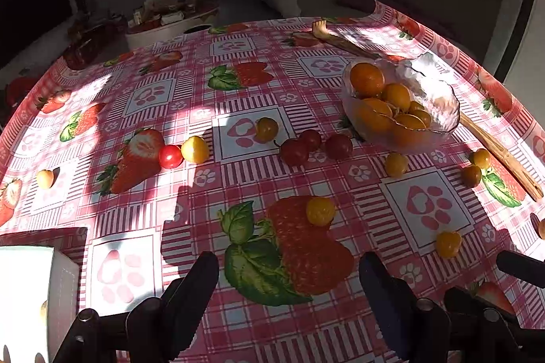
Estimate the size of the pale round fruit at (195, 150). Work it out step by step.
Actual span ≈ 2.2 cm
Endpoints: (186, 160), (205, 141)
Span in the image = √((205 − 186)² + (160 − 141)²) = 27 px
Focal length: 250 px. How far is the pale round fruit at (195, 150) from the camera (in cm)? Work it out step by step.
Distance from the camera = focal length × actual span / span in the image = 250 × 2.2 / 27 = 20.4 cm
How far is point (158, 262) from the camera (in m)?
0.152
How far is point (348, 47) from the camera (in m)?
0.351
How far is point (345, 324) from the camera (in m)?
0.132
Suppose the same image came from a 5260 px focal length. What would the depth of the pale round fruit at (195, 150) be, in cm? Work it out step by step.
Distance from the camera = focal length × actual span / span in the image = 5260 × 2.2 / 27 = 428.6 cm
